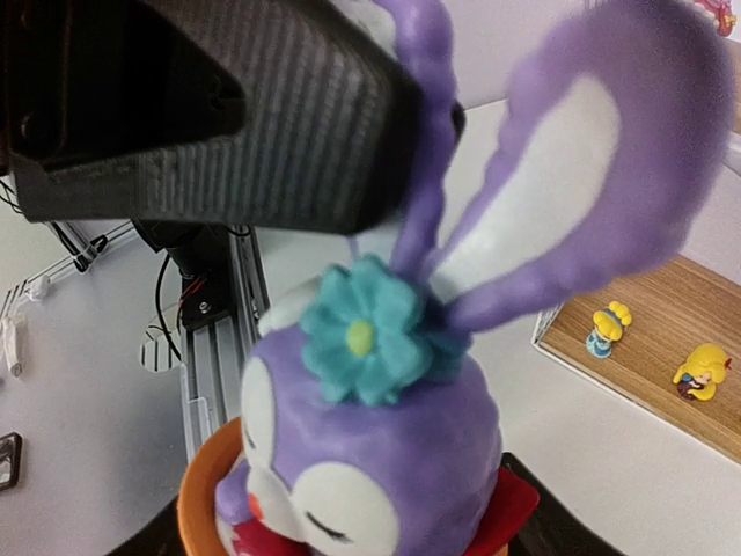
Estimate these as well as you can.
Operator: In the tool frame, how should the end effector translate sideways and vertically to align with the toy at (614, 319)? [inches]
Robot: 7.9 inches right, 2.4 inches down
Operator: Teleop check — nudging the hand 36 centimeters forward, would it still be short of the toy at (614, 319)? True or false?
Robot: False
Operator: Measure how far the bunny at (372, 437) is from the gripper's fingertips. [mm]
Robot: 50 millimeters
